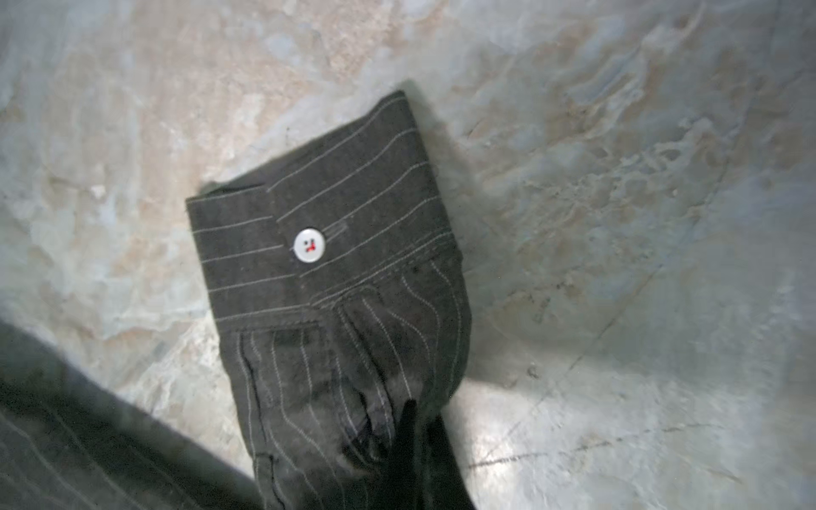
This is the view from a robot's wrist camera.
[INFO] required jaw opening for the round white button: 0.5 inches
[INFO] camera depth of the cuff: 4.3 inches
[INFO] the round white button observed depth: 4.3 inches
